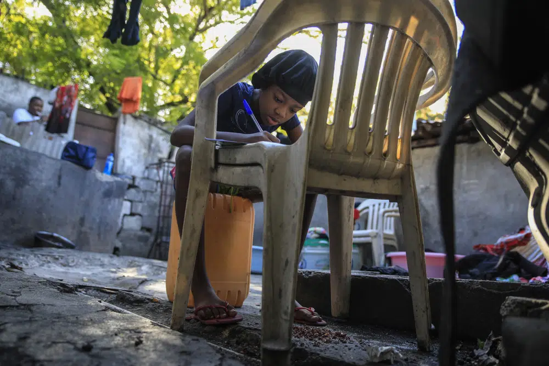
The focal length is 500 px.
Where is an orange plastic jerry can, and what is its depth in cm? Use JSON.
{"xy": [220, 248], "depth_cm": 198.1}
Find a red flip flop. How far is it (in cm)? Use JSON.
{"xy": [214, 320], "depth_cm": 167.1}
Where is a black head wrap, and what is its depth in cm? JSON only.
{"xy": [289, 74], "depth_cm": 191.6}
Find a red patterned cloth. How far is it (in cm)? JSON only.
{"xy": [507, 242], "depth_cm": 339.8}
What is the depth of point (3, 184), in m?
4.03
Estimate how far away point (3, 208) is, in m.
4.04
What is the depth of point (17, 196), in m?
4.14
